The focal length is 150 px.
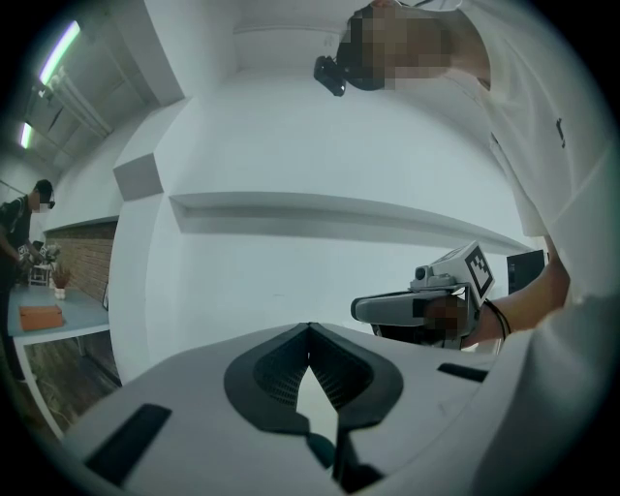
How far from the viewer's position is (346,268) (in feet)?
2.368

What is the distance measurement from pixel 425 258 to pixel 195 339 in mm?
1432

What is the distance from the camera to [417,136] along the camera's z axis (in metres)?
0.814

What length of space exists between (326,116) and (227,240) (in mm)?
953

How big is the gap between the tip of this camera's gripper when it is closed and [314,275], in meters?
0.603

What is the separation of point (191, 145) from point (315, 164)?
75.9 centimetres

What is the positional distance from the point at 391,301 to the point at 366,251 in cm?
60.4

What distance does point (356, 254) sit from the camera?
73.7 centimetres

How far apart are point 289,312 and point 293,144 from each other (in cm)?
84.5

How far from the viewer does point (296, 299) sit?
685 mm

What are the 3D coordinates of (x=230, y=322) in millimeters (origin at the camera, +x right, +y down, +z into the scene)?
(-405, 381, 643)

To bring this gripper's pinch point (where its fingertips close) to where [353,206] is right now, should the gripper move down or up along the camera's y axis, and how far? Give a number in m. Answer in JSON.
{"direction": "up", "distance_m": 0.258}

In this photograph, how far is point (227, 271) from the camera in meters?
0.681

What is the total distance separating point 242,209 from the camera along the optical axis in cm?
73.4

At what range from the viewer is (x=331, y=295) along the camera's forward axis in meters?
0.697

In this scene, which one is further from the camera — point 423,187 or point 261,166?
point 423,187

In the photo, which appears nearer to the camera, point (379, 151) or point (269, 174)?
point (269, 174)

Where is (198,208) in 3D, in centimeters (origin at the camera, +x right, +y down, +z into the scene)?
(-65.1, -22.4, 71.9)

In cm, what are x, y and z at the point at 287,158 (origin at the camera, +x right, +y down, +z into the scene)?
(-11.0, -42.9, 64.0)

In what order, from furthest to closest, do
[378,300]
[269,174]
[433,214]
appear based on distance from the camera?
[433,214] → [269,174] → [378,300]

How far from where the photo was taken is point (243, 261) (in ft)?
2.282

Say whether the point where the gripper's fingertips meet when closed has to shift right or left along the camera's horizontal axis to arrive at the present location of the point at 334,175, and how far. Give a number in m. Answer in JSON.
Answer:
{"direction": "right", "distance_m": 0.108}

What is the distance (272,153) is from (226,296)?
754 millimetres

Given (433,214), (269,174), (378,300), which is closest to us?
(378,300)

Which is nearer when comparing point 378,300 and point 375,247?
point 378,300

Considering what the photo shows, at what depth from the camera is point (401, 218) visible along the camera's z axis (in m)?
0.796

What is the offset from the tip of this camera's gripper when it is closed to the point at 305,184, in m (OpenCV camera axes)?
(-0.027, -0.331, 0.508)
